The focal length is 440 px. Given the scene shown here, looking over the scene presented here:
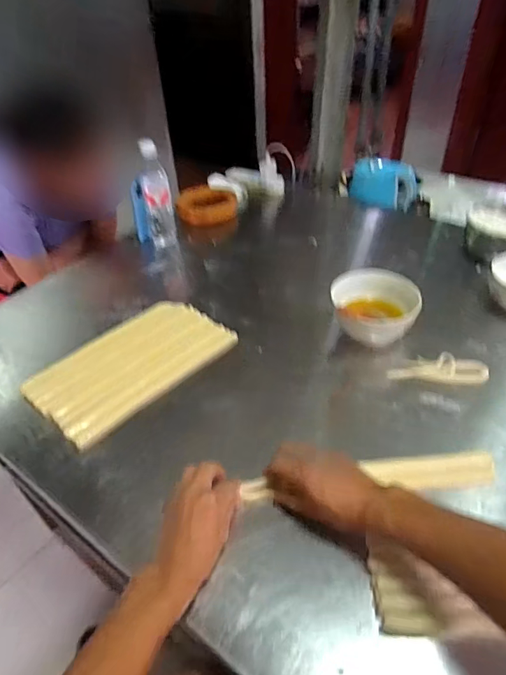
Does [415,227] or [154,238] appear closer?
[154,238]

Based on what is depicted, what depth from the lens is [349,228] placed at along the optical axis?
1423mm

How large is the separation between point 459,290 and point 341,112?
2.067 ft

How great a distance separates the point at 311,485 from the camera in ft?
1.635

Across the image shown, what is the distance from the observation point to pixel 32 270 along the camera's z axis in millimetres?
1251

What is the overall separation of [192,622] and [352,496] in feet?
0.718

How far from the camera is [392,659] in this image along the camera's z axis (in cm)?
43.5

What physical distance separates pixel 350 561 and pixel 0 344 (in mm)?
726

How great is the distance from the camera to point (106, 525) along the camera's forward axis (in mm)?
562

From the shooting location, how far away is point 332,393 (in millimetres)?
704

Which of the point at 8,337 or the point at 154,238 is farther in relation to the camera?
the point at 154,238

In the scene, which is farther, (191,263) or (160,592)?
(191,263)

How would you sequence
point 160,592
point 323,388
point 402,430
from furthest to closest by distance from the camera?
point 323,388 > point 402,430 > point 160,592

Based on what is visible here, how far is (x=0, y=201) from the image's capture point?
118.1cm

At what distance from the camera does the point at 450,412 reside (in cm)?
66.1

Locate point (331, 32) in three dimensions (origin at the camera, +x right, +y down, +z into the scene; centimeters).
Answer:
(20.4, -79.5, 114.5)

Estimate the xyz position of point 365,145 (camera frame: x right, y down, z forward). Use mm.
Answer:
(485, -825, 1889)

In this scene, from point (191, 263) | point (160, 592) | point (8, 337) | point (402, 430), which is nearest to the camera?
point (160, 592)

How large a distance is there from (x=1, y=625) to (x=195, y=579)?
1.220 meters

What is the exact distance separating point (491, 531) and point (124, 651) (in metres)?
0.331

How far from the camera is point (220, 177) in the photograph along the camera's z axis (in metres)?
1.357

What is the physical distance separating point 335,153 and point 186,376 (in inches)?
37.33

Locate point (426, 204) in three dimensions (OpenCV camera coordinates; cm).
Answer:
(49.1, -37.6, 124.0)
